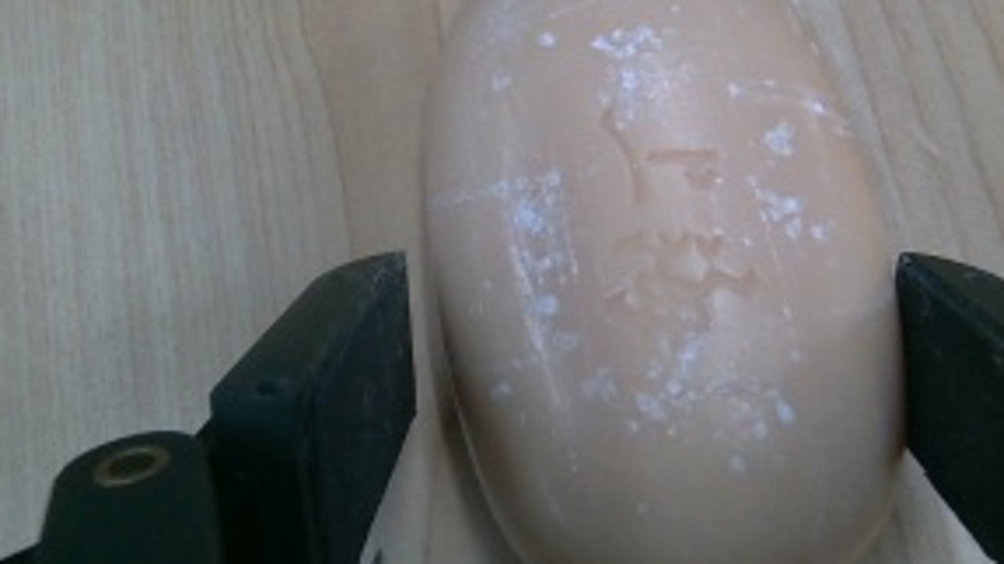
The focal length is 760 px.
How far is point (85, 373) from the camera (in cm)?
11.2
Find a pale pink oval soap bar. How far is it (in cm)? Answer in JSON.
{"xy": [659, 246], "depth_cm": 7.7}
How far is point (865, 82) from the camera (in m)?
0.122
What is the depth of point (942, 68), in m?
0.123
